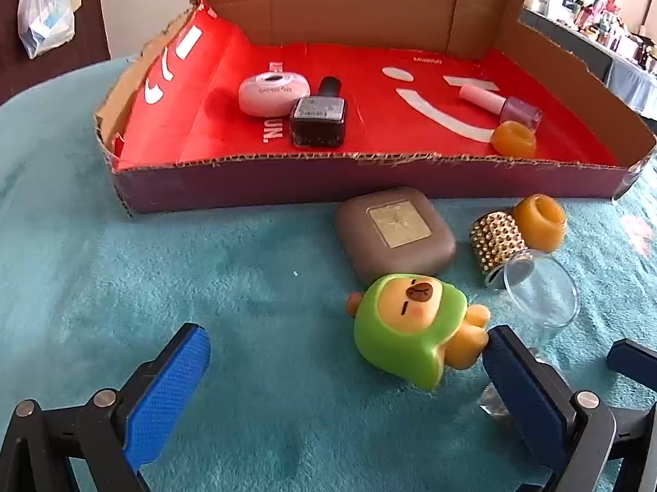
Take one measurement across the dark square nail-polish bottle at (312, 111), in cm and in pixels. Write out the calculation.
True size ≈ 3.3 cm
Edge pixels: (292, 110), (345, 113)
Size in pixels = sqrt((345 - 292)^2 + (113 - 110)^2) = 53 px
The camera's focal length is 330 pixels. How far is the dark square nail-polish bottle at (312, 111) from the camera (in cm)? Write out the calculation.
Depth = focal length * true size / size in pixels = 330 * 3.3 / 53 = 20.5 cm
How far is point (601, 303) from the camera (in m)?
0.149
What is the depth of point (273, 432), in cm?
10.1
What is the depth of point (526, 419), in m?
0.073
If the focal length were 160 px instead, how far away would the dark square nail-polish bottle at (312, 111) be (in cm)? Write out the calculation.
Depth = focal length * true size / size in pixels = 160 * 3.3 / 53 = 10.0 cm
